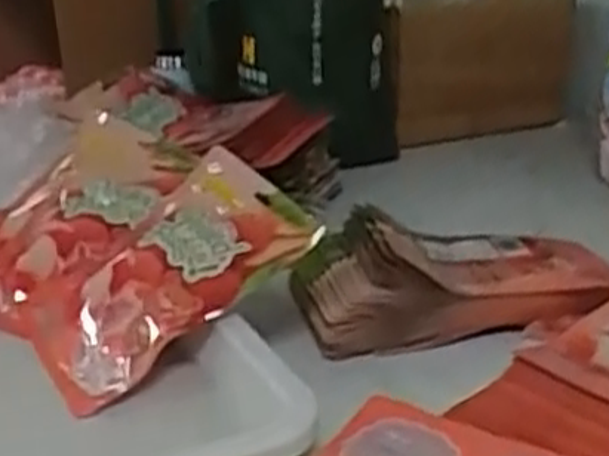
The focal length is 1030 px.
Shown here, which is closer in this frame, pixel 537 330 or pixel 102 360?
pixel 102 360

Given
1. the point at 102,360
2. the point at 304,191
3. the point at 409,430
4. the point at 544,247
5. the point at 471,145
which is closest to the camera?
the point at 409,430

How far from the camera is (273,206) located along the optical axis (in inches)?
31.37

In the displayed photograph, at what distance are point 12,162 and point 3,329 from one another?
24.1cm

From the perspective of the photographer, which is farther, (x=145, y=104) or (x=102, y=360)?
(x=145, y=104)

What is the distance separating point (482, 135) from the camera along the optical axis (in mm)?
1409

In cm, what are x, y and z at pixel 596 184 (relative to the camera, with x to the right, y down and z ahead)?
(37.0, -5.5, 128.9)

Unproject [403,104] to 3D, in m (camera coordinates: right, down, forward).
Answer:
(0.130, -0.162, 1.336)

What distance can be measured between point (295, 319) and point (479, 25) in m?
0.62

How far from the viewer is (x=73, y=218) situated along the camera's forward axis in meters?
0.90

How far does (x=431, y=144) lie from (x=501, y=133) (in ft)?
0.35

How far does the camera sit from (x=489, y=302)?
847 mm

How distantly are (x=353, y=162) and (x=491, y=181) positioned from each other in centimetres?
20.0

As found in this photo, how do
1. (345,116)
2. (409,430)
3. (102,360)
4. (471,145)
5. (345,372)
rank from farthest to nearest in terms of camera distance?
(471,145) > (345,116) > (345,372) > (102,360) > (409,430)

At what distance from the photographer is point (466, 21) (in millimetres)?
1358

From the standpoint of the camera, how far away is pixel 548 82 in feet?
4.80

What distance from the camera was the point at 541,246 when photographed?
0.95 metres

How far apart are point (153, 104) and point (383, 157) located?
30.9cm

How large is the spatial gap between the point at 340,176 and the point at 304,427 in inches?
25.16

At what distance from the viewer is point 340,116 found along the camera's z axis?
1210 millimetres

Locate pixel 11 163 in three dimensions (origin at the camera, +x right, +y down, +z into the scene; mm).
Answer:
(-296, -65, 1054)

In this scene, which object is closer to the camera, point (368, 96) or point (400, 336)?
point (400, 336)

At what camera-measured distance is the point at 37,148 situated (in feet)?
3.36
